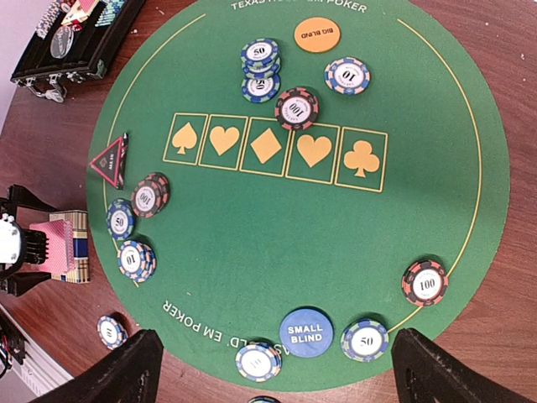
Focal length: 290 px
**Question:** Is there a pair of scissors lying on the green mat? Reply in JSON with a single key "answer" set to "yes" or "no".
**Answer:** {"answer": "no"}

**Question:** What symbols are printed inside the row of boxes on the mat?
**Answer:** playing card suit symbols

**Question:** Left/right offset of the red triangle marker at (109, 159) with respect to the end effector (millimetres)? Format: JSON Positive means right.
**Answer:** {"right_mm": -196}

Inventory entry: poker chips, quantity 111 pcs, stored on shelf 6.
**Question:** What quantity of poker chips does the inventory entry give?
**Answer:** 111 pcs

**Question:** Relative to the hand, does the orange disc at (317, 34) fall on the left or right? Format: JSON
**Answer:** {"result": "right"}

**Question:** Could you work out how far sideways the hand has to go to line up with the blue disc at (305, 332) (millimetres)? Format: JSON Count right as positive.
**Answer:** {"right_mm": 28}

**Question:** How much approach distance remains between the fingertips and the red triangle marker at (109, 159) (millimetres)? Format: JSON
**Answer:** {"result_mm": 228}

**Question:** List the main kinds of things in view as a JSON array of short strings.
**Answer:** ["round green poker mat", "poker chips", "small blind button", "big blind button", "red triangle marker", "black case", "wooden surface", "gripper fingers"]

